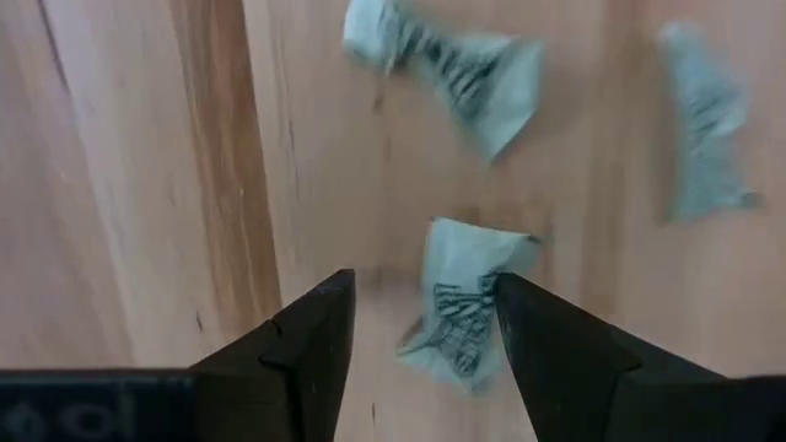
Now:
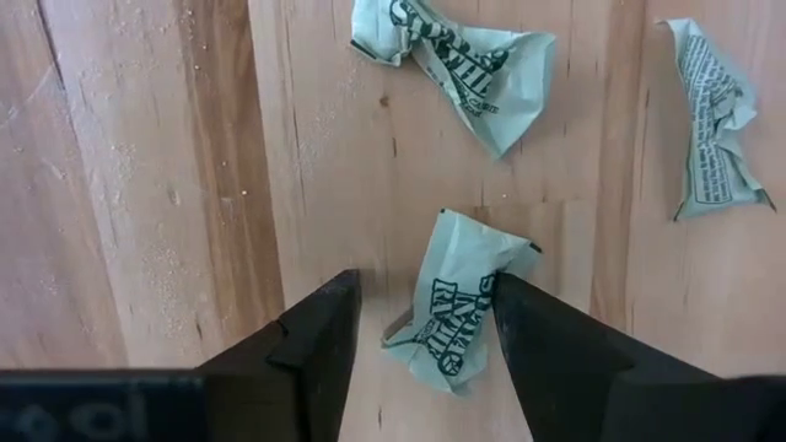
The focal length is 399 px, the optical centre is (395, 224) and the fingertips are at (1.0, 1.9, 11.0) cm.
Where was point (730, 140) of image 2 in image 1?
[717, 146]
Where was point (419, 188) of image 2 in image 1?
[415, 188]
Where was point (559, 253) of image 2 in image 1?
[551, 252]
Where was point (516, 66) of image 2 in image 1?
[505, 73]
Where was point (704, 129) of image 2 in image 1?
[692, 136]
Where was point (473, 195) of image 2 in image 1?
[467, 196]
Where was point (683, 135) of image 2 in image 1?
[674, 139]
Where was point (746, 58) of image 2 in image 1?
[736, 66]
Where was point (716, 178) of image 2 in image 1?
[705, 182]
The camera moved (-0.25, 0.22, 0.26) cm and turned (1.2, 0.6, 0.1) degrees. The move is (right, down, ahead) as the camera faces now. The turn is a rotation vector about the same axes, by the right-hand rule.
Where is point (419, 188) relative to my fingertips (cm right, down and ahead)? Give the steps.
In image 1: (415, 188)
Lens distortion: small
Corrected for the turn = (415, 188) rotated by (-1.2, -0.6, -0.1) degrees = (411, 196)
Disparity in x = 411 − 419 = -8 px, too small to triangulate
Depth by eye ≈ 10.2 cm
Right of the camera = (x − centre x) × depth ÷ focal length = (419 − 395) × 10.2 ÷ 399 = 0.6 cm
Down from the camera = (y − centre y) × depth ÷ focal length = (188 − 224) × 10.2 ÷ 399 = -0.9 cm
From the fingertips = (right, down, depth) − fingertips = (0.6, -0.9, 10.2) − (1.0, 1.9, 11.0) = (-0.4, -2.8, -0.8) cm
Between the fingers? no
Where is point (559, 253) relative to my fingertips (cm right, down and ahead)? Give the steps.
In image 1: (551, 252)
Lens distortion: small
Corrected for the turn = (551, 252) rotated by (-1.2, -0.6, -0.1) degrees = (547, 260)
Disparity in x = 547 − 559 = -12 px
Pixels from centre = 547 − 395 = 152 px
Depth = (focal length × move right − pixels from centre × move ahead) ÷ disparity = (399 × (-0.25) − 152 × 0.26) ÷ (-12) = (-99.75 − 39.52) ÷ (-12) = -139.27 ÷ (-12) = 11.6 cm
Right of the camera = (x − centre x) × depth ÷ focal length = (559 − 395) × 11.6 ÷ 399 = 4.8 cm
Down from the camera = (y − centre y) × depth ÷ focal length = (253 − 224) × 11.6 ÷ 399 = 0.8 cm
From the fingertips = (right, down, depth) − fingertips = (4.8, 0.8, 11.6) − (1.0, 1.9, 11.0) = (3.8, -1.1, 0.6) cm
Between the fingers? maybe
